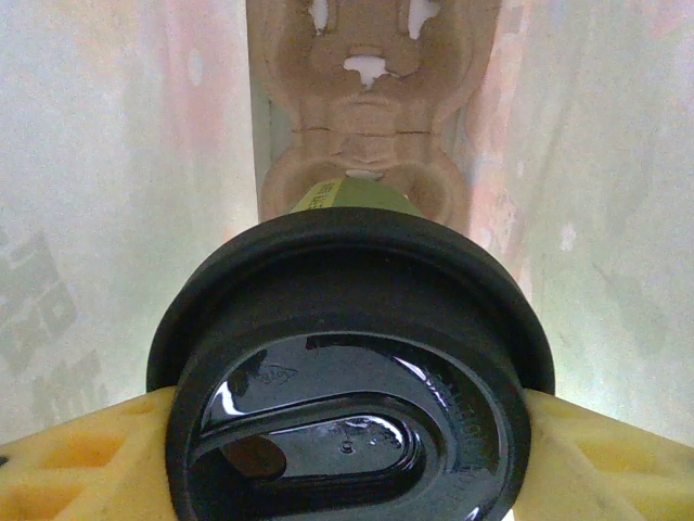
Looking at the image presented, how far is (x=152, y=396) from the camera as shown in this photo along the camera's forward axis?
85 mm

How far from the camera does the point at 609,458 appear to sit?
70 millimetres

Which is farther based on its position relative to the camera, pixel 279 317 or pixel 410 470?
pixel 410 470

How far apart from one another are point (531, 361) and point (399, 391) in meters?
0.032

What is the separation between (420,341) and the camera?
70 mm

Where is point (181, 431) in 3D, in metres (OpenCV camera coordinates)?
(-0.029, 0.031, 0.076)

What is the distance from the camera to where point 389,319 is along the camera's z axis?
69 millimetres

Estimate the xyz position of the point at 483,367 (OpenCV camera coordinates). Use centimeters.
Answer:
(2.4, 1.8, 7.3)

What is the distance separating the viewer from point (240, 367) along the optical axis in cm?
7.7

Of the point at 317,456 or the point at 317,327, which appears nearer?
the point at 317,327

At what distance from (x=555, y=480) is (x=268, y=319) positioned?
0.055 metres

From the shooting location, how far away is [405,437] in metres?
0.087

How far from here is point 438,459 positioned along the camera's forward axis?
85 millimetres

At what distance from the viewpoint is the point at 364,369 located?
78mm

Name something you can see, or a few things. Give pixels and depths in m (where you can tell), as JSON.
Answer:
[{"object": "pulp carrier", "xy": [363, 109]}, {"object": "takeout coffee", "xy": [347, 327], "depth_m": 0.069}]

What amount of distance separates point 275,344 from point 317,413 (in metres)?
0.016
